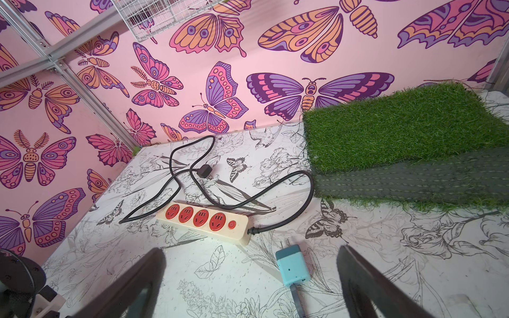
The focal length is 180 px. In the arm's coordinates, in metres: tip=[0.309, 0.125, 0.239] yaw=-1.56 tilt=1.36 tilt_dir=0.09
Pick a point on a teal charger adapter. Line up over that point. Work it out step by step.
Teal charger adapter: pixel (290, 261)
Where the gripper would land: below the image
Gap right in the image ~ -0.010 m
Gap up in the image ~ 0.075 m
Image right, in the arm's axes = (cos(yaw), sin(yaw)) = (cos(-1.56), sin(-1.56)) = (0.011, -1.000)
Image up, in the arm's axes = (-sin(yaw), cos(yaw)) = (1.000, 0.011)
Move = gap right * image right + gap up * image up = -0.010 * (0.011, -1.000) + 0.075 * (1.000, 0.011) = (0.075, 0.011) m
Goal = tip + move = (0.309, 0.125) + (0.075, 0.011) = (0.384, 0.136) m
Length of the move = sqrt(0.075**2 + 0.011**2) = 0.076 m
Lined up before the move (within 0.02 m)? 0.076 >= 0.02, so no
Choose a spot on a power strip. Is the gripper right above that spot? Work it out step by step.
Power strip: pixel (218, 224)
Where the gripper would land: below the image
Gap right in the image ~ -0.141 m
Gap up in the image ~ 0.154 m
Image right, in the arm's axes = (cos(yaw), sin(yaw)) = (cos(-1.56), sin(-1.56)) = (0.011, -1.000)
Image up, in the arm's axes = (-sin(yaw), cos(yaw)) = (1.000, 0.011)
Move = gap right * image right + gap up * image up = -0.141 * (0.011, -1.000) + 0.154 * (1.000, 0.011) = (0.152, 0.143) m
Goal = tip + move = (0.309, 0.125) + (0.152, 0.143) = (0.461, 0.268) m
Length of the move = sqrt(0.152**2 + 0.143**2) = 0.209 m
Lined up (within 0.02 m)? 0.209 >= 0.02, so no
